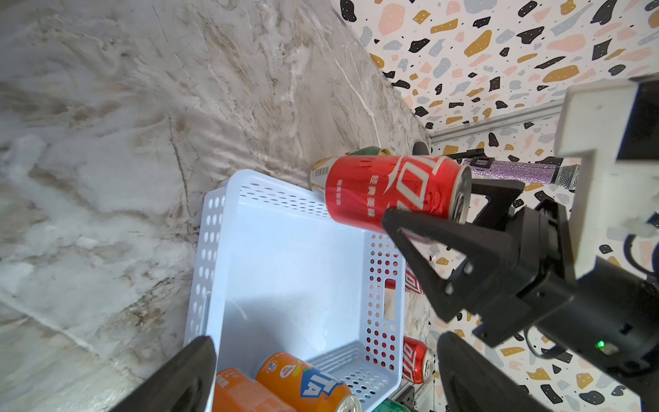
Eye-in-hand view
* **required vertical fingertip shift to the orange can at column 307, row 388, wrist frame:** down: 15.5 centimeters
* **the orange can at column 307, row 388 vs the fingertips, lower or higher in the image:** lower
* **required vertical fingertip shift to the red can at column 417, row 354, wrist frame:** down: 28.5 centimeters
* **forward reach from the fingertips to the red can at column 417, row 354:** 18.7 centimeters
